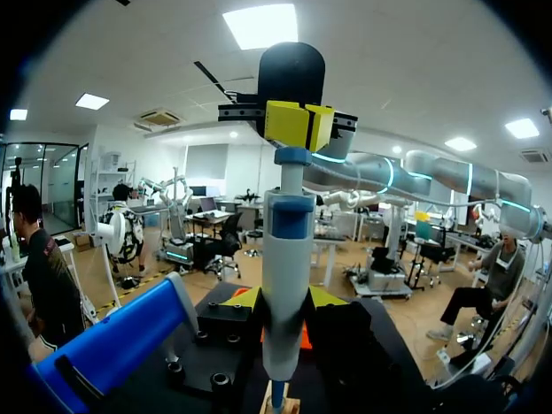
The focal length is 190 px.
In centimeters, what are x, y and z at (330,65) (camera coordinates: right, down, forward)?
(58.9, -159.0, 159.5)

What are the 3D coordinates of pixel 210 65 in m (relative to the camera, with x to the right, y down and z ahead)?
(-0.787, -1.687, 1.665)

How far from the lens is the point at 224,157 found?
17.567 ft

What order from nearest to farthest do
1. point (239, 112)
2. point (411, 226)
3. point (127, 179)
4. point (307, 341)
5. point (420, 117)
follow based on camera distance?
point (239, 112), point (307, 341), point (420, 117), point (127, 179), point (411, 226)

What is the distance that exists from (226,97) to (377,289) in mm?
3491

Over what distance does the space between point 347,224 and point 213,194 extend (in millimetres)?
3950

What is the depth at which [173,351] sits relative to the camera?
28.2 centimetres

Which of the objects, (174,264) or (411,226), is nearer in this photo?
(174,264)

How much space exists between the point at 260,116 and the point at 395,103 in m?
2.957

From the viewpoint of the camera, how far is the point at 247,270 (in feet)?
8.418

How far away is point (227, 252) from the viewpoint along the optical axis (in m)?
2.251

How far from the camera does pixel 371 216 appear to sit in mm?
4208

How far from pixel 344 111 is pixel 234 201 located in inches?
131.70

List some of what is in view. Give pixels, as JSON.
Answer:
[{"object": "pipette", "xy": [287, 234]}]

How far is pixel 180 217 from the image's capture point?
2.646 metres

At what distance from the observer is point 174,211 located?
2582mm

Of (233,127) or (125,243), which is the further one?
(233,127)

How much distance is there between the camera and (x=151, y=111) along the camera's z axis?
2.688m
